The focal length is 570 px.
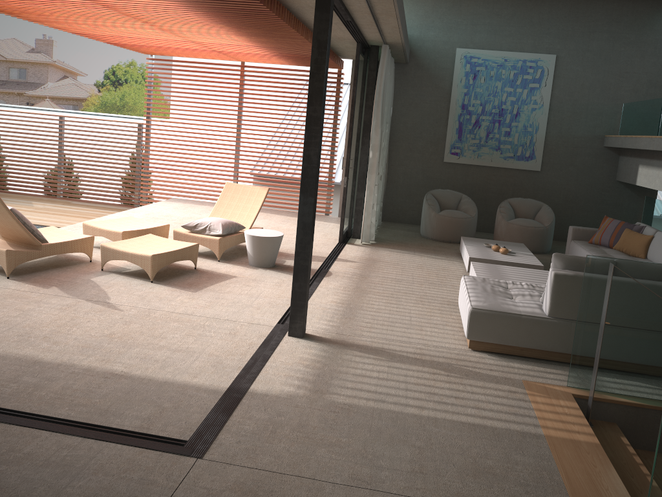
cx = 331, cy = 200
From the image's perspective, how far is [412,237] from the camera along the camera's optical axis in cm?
943

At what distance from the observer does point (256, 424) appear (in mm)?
3253

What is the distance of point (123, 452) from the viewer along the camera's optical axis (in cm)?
288

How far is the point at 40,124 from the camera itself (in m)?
20.0

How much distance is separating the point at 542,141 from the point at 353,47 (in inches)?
153

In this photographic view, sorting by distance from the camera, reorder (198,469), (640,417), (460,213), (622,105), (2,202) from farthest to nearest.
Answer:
1. (622,105)
2. (460,213)
3. (2,202)
4. (640,417)
5. (198,469)

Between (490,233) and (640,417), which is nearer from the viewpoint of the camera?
(640,417)

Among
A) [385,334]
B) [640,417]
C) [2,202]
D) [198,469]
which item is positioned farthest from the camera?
[2,202]

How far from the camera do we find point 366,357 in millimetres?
4347

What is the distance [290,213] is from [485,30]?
488cm

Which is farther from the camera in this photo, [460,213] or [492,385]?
[460,213]

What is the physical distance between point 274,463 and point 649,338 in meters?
2.79

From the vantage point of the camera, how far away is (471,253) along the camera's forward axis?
290 inches

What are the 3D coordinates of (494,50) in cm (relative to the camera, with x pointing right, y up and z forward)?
(291, 266, 1018)

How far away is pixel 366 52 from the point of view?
8592 mm

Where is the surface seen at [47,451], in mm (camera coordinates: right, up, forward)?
(-1407, -1244, 2835)

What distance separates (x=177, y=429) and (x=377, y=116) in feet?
19.6

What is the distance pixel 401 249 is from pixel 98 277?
14.1 feet

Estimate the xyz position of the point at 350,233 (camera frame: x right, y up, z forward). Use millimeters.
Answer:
(299, -524, 8957)

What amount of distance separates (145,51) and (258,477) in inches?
368

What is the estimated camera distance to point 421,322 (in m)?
5.26

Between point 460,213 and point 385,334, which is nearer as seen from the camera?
point 385,334

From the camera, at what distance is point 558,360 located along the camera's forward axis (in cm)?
458
